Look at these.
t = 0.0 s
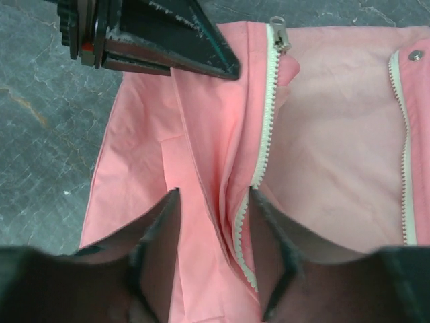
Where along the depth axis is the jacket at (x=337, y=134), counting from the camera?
about 0.245 m

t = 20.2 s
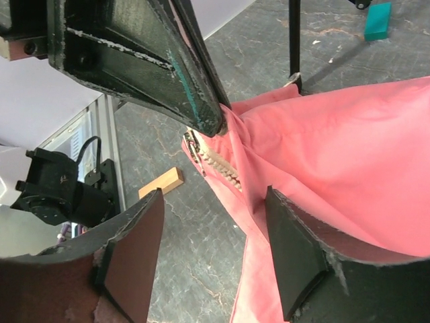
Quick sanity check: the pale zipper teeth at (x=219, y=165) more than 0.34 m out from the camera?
no

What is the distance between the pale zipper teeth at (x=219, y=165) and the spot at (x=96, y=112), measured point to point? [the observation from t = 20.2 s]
about 0.580 m

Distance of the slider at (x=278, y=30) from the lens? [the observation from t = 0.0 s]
about 0.184 m

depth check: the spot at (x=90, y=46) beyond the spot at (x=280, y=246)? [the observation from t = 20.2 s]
yes

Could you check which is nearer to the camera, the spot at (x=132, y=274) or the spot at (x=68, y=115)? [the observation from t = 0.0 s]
the spot at (x=132, y=274)

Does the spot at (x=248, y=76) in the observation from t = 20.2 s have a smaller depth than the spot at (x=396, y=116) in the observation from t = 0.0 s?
no

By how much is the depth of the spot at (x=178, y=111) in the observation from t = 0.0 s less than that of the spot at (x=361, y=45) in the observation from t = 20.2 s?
0.117 m

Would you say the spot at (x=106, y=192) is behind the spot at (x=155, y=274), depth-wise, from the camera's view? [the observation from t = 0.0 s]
yes

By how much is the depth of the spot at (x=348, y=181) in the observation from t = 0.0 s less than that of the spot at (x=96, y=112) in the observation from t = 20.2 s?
0.426 m

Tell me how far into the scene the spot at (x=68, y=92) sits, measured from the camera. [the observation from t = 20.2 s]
about 0.655 m

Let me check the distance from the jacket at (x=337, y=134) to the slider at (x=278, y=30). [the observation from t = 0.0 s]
about 0.107 m

